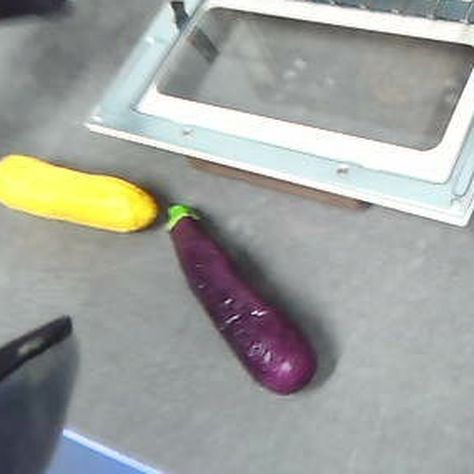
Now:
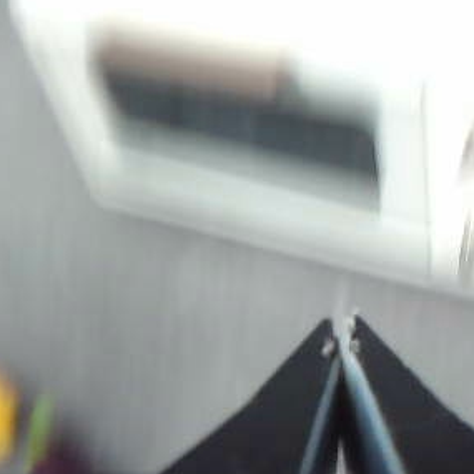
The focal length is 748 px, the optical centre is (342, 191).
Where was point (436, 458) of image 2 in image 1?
on the gripper
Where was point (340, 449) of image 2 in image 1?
on the gripper
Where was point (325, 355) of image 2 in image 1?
on the gripper
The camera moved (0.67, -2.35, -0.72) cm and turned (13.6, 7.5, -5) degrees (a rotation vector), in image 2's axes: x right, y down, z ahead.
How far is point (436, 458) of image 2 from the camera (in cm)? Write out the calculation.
In image 1: it moves with the camera, so can't triangulate
Depth ≈ 8.4 cm
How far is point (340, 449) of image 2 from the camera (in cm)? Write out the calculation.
In image 1: it moves with the camera, so can't triangulate
Depth ≈ 12.4 cm
